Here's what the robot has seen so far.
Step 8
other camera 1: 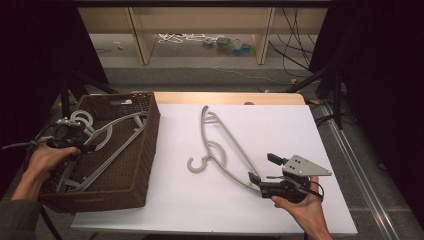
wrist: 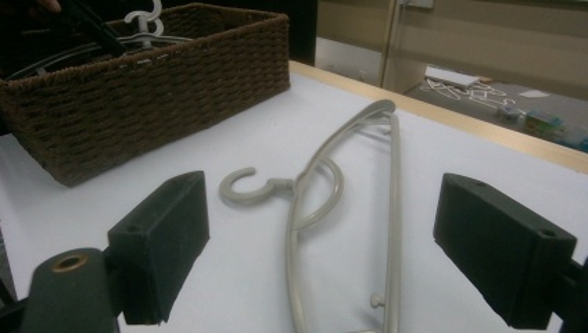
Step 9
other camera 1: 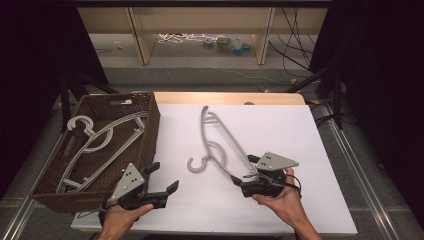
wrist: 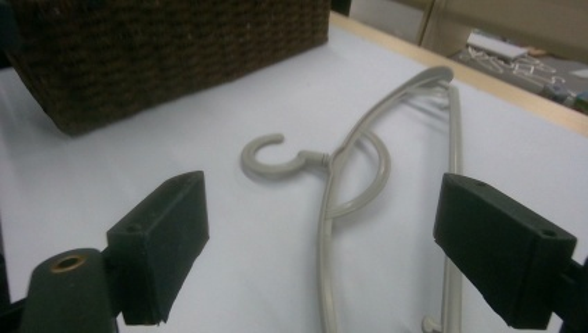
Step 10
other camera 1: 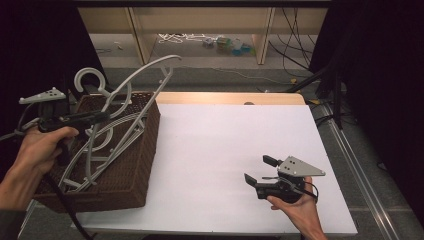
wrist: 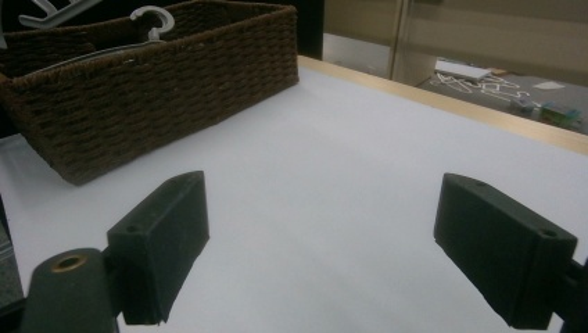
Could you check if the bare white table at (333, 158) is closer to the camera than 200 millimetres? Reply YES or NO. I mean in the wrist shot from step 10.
NO
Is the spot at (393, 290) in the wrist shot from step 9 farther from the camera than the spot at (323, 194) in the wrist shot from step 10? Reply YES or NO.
NO
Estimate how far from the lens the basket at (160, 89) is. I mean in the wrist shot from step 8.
372 millimetres
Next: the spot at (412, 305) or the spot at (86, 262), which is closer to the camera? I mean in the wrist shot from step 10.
The spot at (86, 262)
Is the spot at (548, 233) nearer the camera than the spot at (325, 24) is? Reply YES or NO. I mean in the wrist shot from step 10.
YES
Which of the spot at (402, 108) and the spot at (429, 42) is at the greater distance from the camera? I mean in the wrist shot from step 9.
The spot at (429, 42)
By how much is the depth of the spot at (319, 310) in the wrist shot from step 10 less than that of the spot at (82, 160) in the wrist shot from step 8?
125 millimetres
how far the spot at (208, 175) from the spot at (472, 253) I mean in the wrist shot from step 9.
227 millimetres
